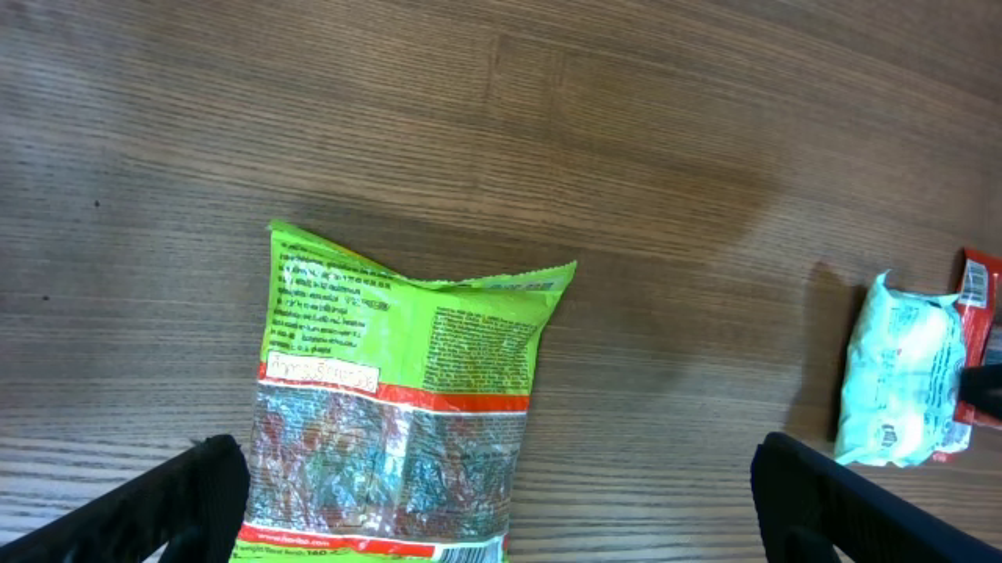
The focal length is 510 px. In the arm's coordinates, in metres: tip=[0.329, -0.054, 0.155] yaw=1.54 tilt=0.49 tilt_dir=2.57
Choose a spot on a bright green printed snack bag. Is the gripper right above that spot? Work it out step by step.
Bright green printed snack bag: at (398, 354)
Where the gripper would land: (416, 345)
Gap right in the image ≈ -0.008 m
Gap up in the image ≈ -0.003 m
Image right, in the arm's axes = (cos(yaw), sin(yaw)) = (cos(1.54), sin(1.54)) = (0.031, 1.000)
Image up, in the arm's axes = (-sin(yaw), cos(yaw)) = (-1.000, 0.031)
Move = gap right * image right + gap up * image up = -0.008 * (0.031, 1.000) + (-0.003) * (-1.000, 0.031) = (0.003, -0.008) m
Target = tip + move = (0.329, -0.054) + (0.003, -0.008) = (0.332, -0.062) m
Distance to move = sqrt(0.003^2 + (-0.008)^2) = 0.009 m
Lined up (within 0.02 m)? 0.009 < 0.02, so yes
